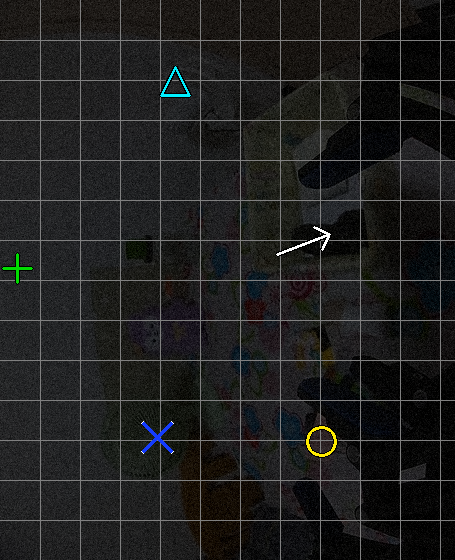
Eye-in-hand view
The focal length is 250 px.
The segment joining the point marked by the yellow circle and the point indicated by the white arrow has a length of 262 mm.
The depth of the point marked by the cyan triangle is 588 mm.
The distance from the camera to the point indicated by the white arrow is 249 mm.
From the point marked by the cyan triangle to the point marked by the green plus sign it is 727 mm.
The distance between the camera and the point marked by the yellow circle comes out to 262 mm.
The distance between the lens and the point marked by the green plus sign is 512 mm.
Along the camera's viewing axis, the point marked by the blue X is 461 mm out.
